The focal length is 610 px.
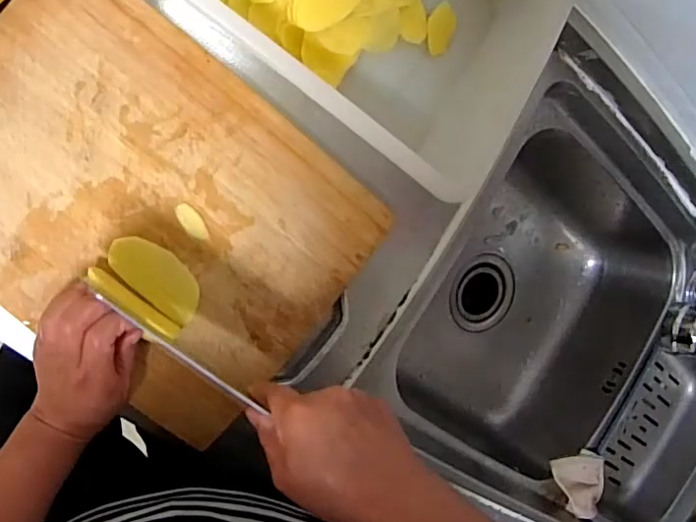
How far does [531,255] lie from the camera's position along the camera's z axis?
2.818 ft

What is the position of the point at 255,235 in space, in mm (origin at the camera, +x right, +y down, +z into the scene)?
(-73, -21, 477)

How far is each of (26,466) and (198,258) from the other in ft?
0.684

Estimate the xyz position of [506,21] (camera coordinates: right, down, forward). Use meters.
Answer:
(0.161, -0.216, 0.536)

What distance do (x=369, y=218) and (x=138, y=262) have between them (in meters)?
0.193

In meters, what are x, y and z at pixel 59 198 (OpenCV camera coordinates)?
(-0.216, -0.044, 0.418)

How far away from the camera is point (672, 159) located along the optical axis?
643 millimetres

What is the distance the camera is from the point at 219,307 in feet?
1.568

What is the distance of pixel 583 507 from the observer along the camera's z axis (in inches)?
28.64

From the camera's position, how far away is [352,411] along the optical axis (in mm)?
353

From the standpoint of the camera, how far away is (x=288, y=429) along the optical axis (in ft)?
1.137

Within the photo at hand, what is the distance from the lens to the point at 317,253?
0.500 meters

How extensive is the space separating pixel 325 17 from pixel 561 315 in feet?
2.053

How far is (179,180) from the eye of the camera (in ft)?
1.471

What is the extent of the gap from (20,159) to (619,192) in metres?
0.678

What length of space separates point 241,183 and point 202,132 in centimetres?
5.0

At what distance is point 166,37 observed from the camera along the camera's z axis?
424 millimetres
